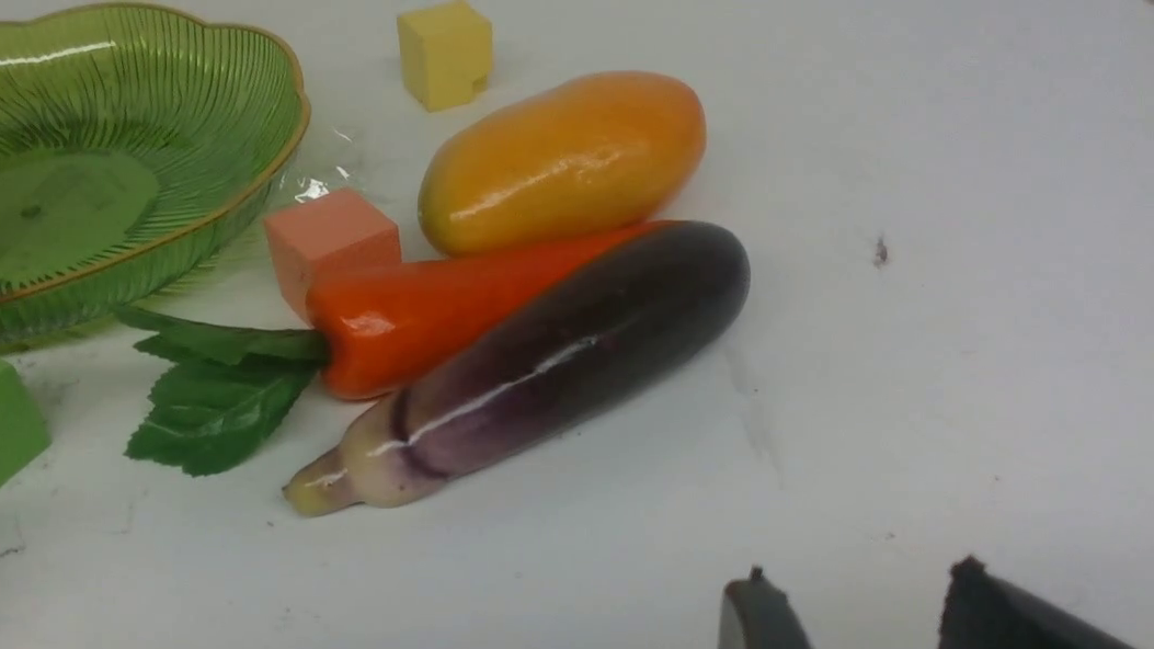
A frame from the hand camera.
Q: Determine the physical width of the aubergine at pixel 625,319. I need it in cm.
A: 3.6 cm
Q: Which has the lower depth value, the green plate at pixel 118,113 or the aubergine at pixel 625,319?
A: the aubergine
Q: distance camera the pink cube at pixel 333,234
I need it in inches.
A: 13.5 in
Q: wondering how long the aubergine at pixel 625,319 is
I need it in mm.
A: 164 mm
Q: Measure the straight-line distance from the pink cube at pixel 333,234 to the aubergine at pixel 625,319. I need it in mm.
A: 109 mm
